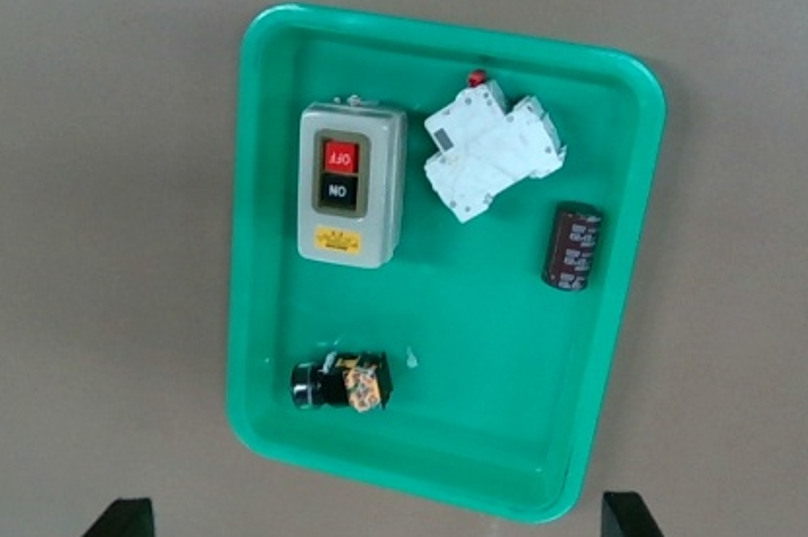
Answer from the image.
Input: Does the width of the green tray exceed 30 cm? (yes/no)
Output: No.
